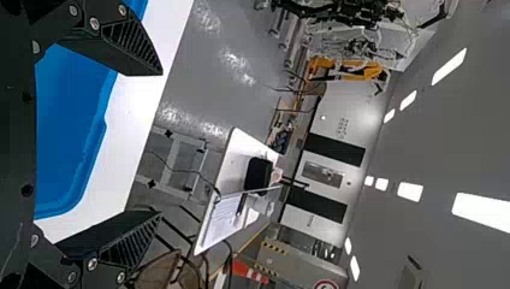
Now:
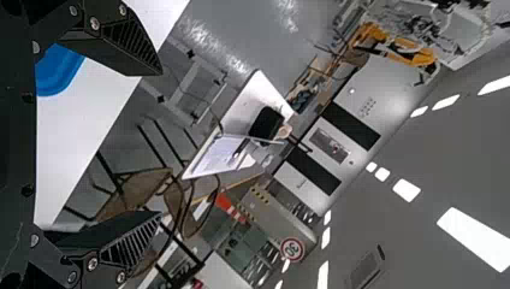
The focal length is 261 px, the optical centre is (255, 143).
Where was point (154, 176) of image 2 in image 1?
[163, 264]
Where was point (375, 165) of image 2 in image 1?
[372, 178]
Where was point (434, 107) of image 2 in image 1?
[401, 107]
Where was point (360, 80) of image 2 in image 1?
[326, 106]
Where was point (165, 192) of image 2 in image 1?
[179, 277]
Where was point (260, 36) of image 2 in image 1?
[225, 98]
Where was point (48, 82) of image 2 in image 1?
[64, 200]
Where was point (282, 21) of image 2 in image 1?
[239, 78]
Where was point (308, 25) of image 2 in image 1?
[264, 75]
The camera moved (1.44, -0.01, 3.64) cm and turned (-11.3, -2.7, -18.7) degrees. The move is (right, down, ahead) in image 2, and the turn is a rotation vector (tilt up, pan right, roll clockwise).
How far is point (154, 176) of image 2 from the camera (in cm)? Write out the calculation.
Match in image 1: (163, 264)
Lens distortion: small
Corrected for the turn = (163, 264) rotated by (11.3, 2.7, 18.7) degrees = (158, 175)
Shift in x = 158 - 154 = 4 px, too small to triangulate
Depth by eye ≈ 154.8 cm
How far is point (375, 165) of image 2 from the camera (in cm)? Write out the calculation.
Match in image 1: (372, 178)
Lens distortion: small
Corrected for the turn = (372, 178) rotated by (11.3, 2.7, 18.7) degrees = (375, 165)
Shift in x = 375 - 375 = 0 px, too small to triangulate
Depth by eye ≈ 834.2 cm
